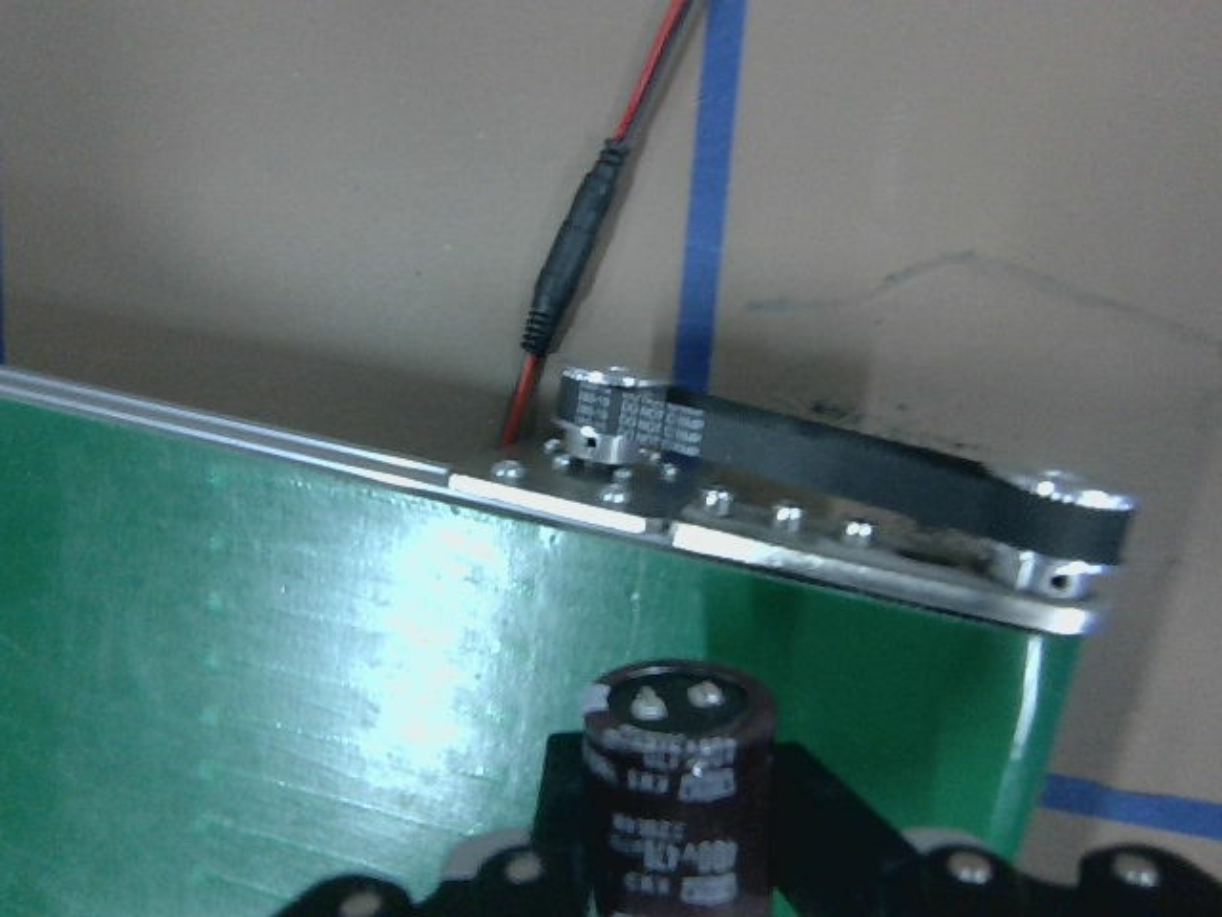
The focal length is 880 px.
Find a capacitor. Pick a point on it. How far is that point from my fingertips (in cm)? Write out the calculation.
Where the fingertips would meet: at (682, 784), depth ≈ 16.0 cm
Capacitor: at (676, 753), depth ≈ 12.7 cm
Forward = object depth - fingertip depth = 12.7 - 16.0 = -3.3 cm
Right of the fingertips ≈ -0.3 cm
Down from the fingertips ≈ -1.7 cm
Total distance = √(forward² + right² + down²) = √((-3.3)² + (-0.3)² + (-1.7)²) = 3.7 cm
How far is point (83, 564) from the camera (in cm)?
22.1
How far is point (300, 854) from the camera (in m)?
0.214
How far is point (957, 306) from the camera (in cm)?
22.4
